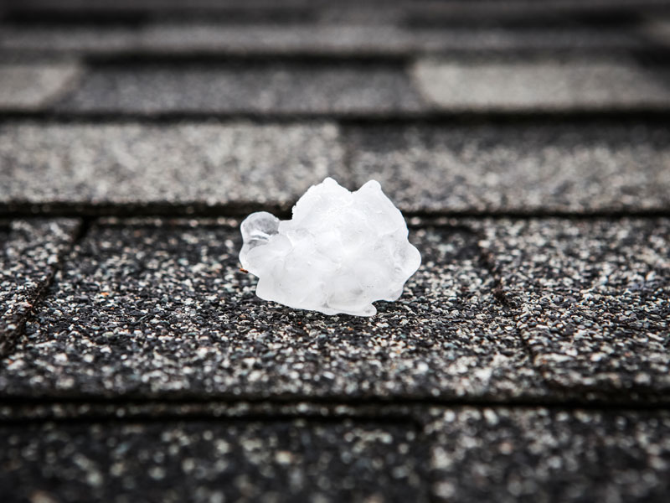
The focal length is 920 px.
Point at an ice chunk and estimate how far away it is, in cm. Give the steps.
Position in the image: (332, 251)
Edge pixels: (239, 256), (415, 248)
Apparent span = √((415 − 239)² + (256 − 248)²) = 176 px
Real span ≈ 5.2 cm
Depth = focal length × real span / apparent span = 920 × 5.2 / 176 = 27.2 cm
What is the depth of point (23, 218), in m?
0.312
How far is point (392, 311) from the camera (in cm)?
27.4
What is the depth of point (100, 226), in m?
0.310
